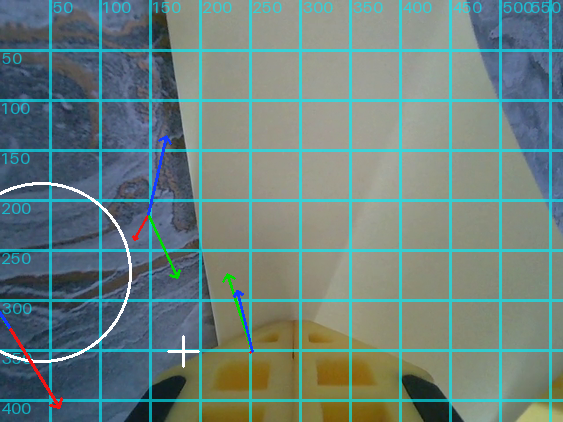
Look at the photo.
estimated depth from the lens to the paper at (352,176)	97 mm
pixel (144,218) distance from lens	65 mm
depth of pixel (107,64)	57 mm
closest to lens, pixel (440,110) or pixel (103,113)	pixel (103,113)
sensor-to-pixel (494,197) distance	152 mm
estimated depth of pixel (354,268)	104 mm
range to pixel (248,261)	81 mm
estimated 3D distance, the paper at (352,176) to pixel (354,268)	28 mm
